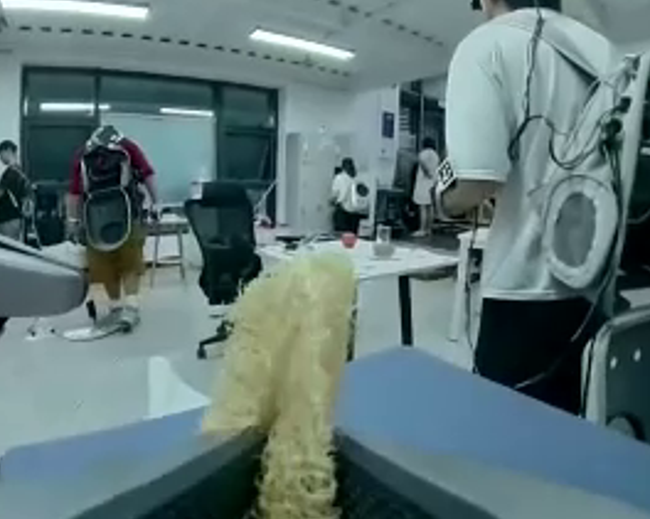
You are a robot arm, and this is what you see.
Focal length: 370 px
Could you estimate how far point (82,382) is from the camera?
I'd say 169.2 centimetres.

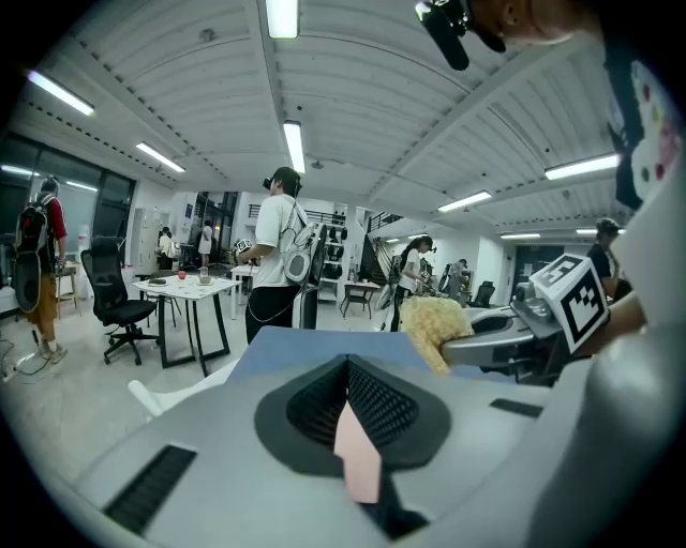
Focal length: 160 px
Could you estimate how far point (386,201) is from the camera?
I'd say 379.4 centimetres.

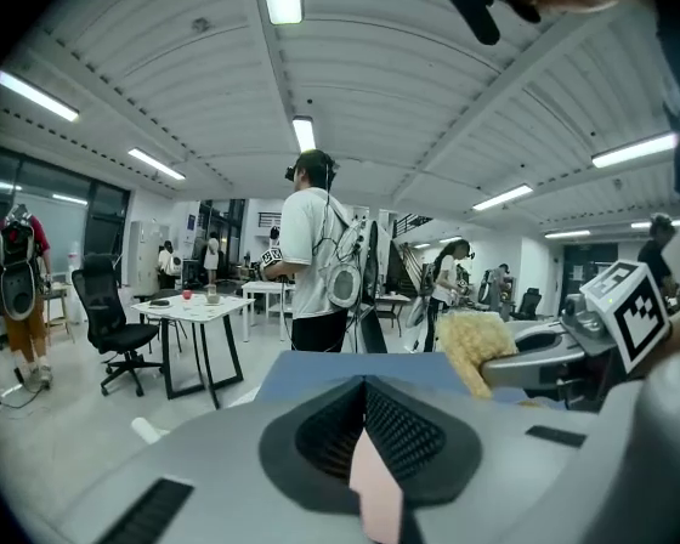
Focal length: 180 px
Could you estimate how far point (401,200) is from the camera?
I'd say 373.8 centimetres.

